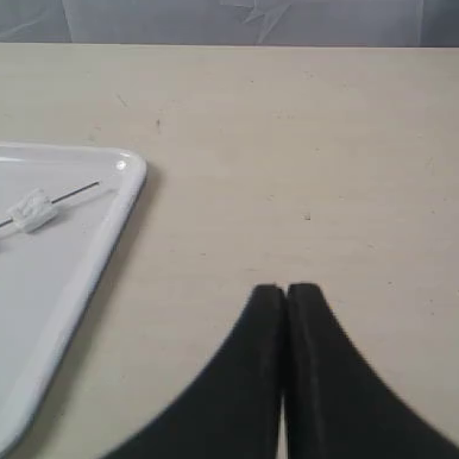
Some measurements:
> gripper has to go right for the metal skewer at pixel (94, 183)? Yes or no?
no
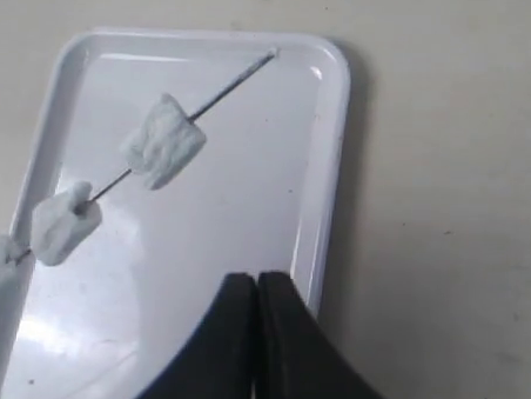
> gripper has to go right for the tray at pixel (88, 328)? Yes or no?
no
